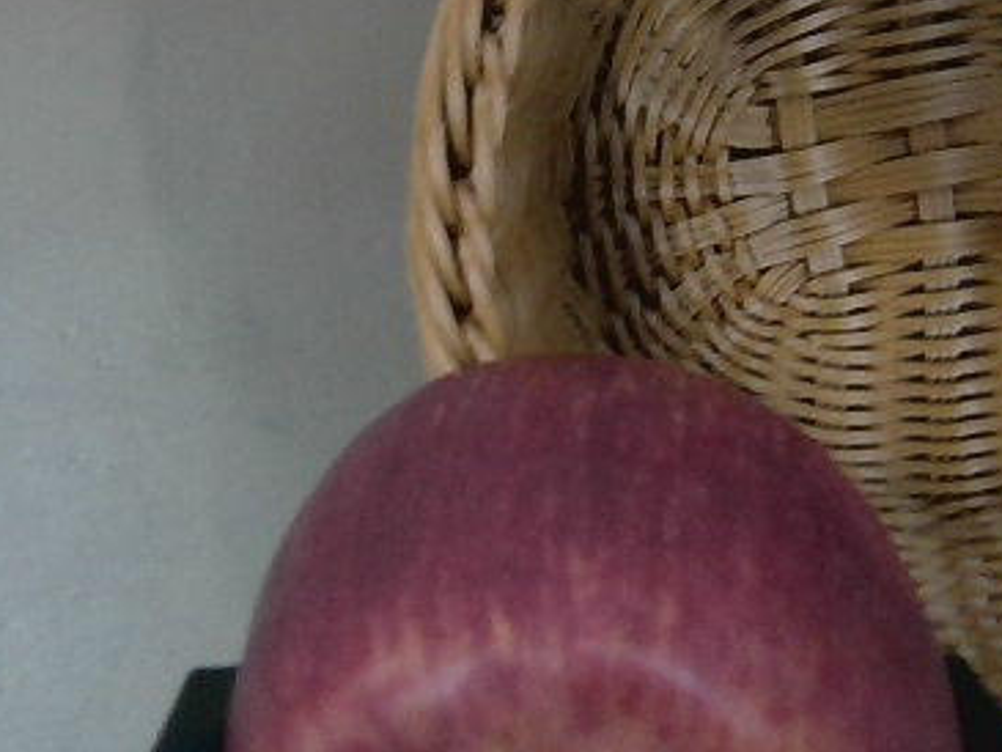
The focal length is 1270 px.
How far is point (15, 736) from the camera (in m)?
0.33
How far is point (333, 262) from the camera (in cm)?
30.2
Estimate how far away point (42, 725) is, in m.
0.33
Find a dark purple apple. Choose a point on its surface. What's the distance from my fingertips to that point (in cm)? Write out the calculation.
Where the fingertips would meet: at (572, 718), depth ~ 16.0 cm
Dark purple apple: at (594, 649), depth ~ 11.2 cm
Forward = object depth - fingertip depth = 11.2 - 16.0 = -4.8 cm
Right of the fingertips ~ -0.1 cm
Down from the fingertips ~ -2.4 cm
Straight-line distance = sqrt(forward**2 + right**2 + down**2) = sqrt((-4.8)**2 + (-0.1)**2 + (-2.4)**2) = 5.4 cm
